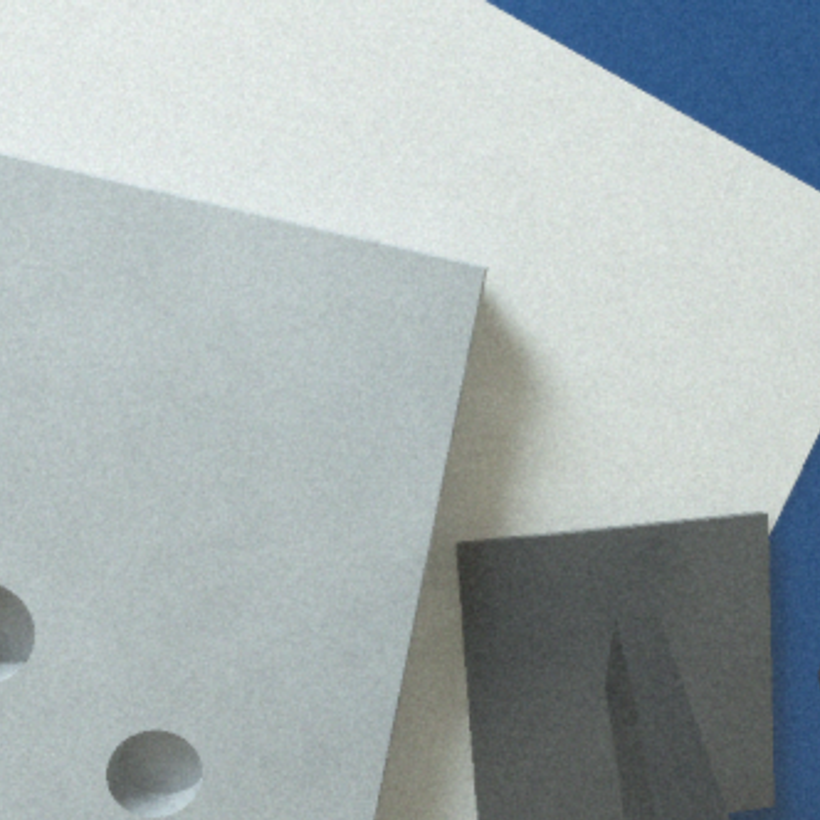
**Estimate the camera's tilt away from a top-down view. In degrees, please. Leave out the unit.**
3

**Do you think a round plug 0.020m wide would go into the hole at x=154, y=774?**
No.

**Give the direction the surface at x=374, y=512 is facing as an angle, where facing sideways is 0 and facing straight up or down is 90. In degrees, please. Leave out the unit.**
90

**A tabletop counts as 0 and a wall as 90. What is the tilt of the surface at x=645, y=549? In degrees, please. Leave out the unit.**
0

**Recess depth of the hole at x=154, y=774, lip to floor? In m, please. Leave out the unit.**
0.006

